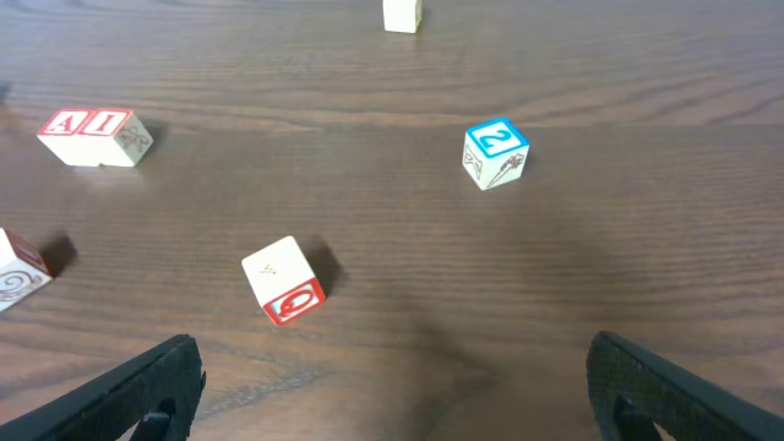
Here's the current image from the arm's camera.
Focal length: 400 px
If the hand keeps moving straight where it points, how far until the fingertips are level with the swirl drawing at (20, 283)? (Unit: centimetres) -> 11.9
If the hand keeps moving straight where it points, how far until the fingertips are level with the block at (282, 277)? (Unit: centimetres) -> 10.1
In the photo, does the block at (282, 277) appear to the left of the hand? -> Yes
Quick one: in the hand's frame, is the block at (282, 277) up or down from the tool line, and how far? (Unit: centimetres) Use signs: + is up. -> -4.1
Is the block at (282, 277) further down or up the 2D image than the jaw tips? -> Up
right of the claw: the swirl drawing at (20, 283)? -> No
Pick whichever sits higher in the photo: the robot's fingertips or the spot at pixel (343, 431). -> The robot's fingertips
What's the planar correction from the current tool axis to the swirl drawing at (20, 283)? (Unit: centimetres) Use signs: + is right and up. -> [-21.5, -5.8]
